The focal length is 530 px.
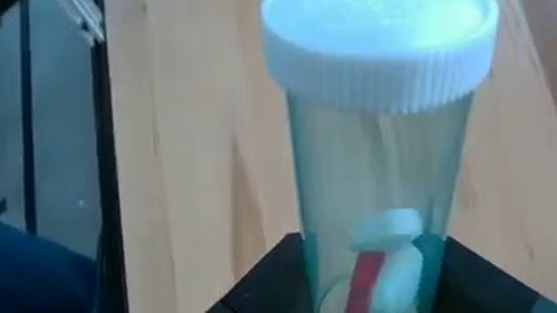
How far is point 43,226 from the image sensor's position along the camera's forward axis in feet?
6.268

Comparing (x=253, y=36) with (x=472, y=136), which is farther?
(x=253, y=36)

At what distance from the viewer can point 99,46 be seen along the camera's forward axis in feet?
1.541

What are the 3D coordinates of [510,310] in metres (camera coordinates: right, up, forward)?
(0.031, -0.021, 0.069)

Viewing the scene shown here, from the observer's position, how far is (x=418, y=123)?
0.204 feet

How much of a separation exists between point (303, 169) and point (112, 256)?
370mm

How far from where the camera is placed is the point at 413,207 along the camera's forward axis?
0.233 ft

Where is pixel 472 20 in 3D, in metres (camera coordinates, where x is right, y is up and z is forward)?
(0.023, 0.016, 0.061)

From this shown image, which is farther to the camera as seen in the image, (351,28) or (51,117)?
(51,117)

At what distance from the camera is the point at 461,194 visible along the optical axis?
0.263 metres

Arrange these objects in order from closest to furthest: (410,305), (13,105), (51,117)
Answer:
(410,305) → (51,117) → (13,105)

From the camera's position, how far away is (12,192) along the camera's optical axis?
2.069 m

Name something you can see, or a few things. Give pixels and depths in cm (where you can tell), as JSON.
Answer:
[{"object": "white cap", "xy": [380, 15], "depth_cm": 6.4}, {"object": "clear green medicine bottle", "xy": [375, 222]}]

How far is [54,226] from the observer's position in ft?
6.137

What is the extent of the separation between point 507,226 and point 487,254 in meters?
0.017

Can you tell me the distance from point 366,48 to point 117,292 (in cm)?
38.3

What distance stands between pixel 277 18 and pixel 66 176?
1952 millimetres

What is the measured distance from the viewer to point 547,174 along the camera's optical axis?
0.787 feet
